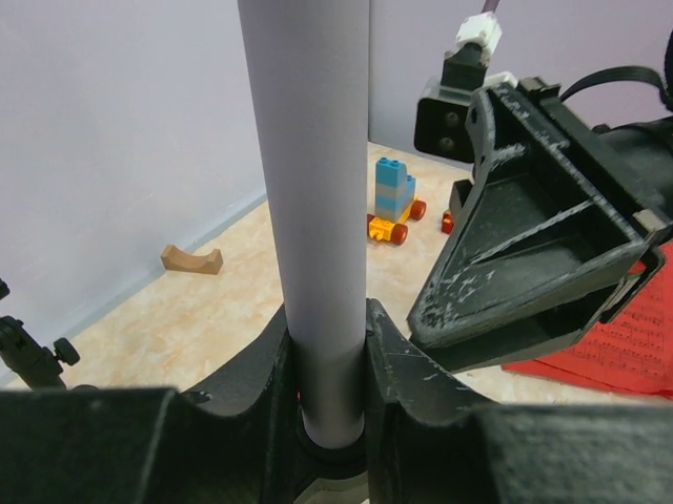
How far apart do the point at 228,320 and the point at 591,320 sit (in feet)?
1.402

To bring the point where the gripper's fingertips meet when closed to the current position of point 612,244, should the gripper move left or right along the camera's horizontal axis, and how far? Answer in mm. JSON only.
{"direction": "right", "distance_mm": 95}

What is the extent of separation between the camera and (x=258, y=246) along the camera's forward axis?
25.36 inches

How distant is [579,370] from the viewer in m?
0.467

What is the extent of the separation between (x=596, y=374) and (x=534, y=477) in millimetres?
507

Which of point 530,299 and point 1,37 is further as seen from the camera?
point 1,37

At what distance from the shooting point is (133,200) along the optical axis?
0.571 meters

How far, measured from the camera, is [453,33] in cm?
72.1

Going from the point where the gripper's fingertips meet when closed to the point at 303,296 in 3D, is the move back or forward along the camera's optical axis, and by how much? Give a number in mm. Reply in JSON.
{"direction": "back", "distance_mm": 55}

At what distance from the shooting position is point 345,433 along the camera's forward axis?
123 millimetres

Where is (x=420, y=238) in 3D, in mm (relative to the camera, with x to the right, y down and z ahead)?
(118, -19, 643)

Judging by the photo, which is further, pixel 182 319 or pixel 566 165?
pixel 182 319

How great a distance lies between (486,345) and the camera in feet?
0.606

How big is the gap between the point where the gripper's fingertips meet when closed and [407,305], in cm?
41.1

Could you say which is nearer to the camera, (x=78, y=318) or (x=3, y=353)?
(x=3, y=353)

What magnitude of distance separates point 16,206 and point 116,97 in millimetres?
160

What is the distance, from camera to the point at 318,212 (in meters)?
0.080

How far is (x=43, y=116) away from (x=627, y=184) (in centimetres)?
51.2

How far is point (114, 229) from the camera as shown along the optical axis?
1.852ft

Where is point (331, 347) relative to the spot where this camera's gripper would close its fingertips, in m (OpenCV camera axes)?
(0.000, 0.002, -0.047)

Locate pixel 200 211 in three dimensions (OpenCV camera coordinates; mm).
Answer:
(-201, -60, 667)

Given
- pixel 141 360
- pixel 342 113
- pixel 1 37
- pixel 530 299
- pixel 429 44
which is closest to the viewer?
pixel 342 113

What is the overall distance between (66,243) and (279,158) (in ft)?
1.767

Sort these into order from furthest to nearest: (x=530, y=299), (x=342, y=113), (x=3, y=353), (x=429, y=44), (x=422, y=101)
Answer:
(x=429, y=44) > (x=3, y=353) > (x=422, y=101) > (x=530, y=299) > (x=342, y=113)

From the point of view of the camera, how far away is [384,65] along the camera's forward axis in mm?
826

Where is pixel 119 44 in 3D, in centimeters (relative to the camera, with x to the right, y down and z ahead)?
(-23.9, -22.8, 49.3)

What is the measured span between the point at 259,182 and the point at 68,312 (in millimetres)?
340
